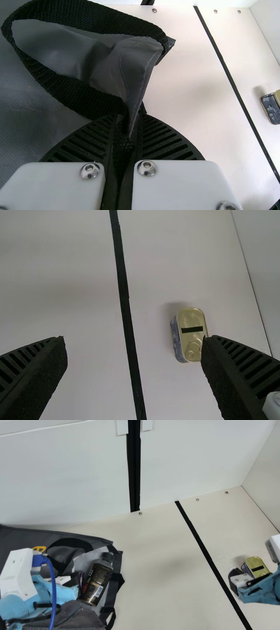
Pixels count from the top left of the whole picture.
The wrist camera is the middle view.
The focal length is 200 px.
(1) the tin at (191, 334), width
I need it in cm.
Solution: 6.6cm
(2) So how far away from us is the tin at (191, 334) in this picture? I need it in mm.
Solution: 368mm
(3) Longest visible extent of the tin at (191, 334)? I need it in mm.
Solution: 100mm
